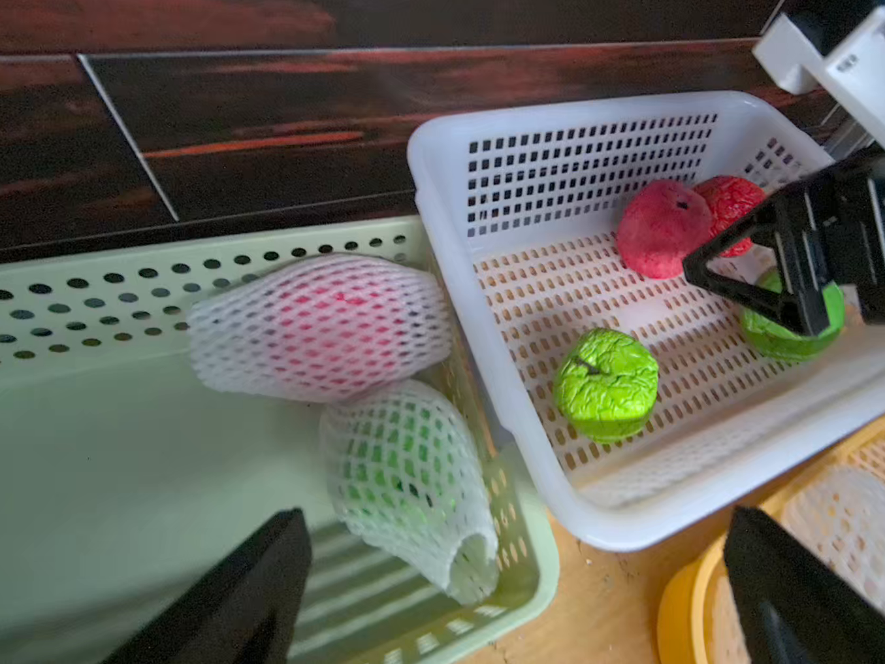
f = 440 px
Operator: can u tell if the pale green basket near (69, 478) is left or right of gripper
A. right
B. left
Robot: B
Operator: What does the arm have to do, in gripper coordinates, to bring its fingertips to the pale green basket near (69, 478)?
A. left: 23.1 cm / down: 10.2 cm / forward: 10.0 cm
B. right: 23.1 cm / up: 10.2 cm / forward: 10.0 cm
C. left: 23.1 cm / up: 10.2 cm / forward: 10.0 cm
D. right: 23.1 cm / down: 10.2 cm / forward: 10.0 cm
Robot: A
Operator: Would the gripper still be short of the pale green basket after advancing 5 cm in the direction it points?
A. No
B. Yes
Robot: B
